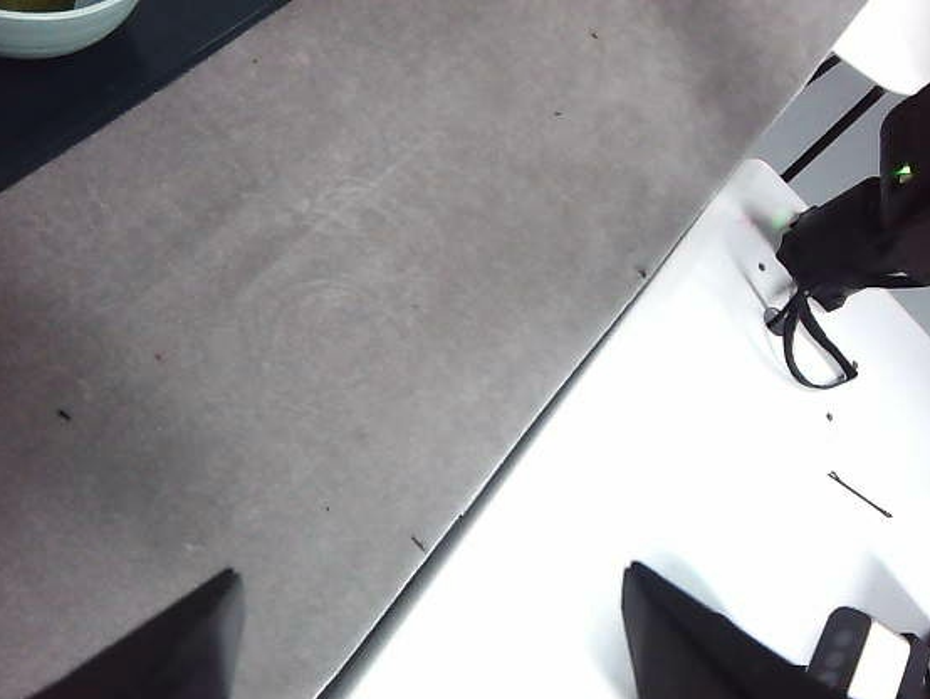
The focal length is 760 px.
Find the depth of the bowl located at column 22, row 34. Report lengths in millimeters. A rough figure will do.
Answer:
311
How much do the fingers need to go left or right to get in line with the bowl located at column 22, row 34? Report lengths in millimeters. A rough figure will do. Use signs: + is right.
Answer:
-169
How far above or below the gripper's pointing line does the bowl located at column 22, row 34 sit in the in-hand camera? Report lengths in millimeters. A rough figure will do. Count up as positive.
Answer:
103
